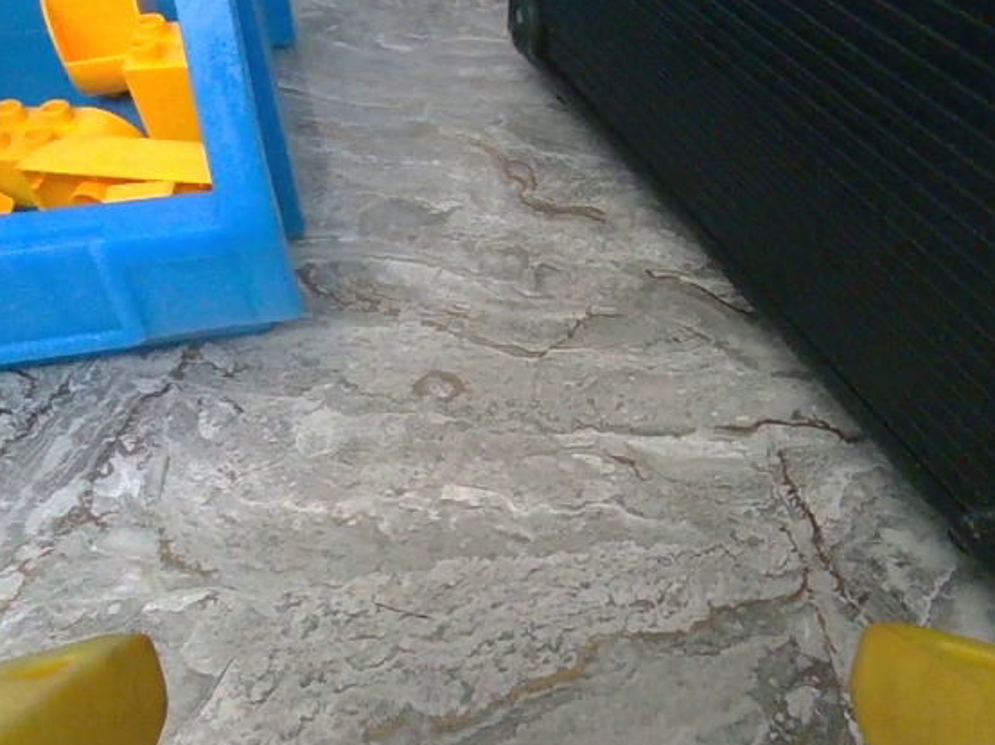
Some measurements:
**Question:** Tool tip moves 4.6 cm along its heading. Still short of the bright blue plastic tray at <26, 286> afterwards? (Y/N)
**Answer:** Y

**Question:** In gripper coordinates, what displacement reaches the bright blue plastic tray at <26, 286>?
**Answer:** 11.2 cm to the left, 2.7 cm up, 8.9 cm forward

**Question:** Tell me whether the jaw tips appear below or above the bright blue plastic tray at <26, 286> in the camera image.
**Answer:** below

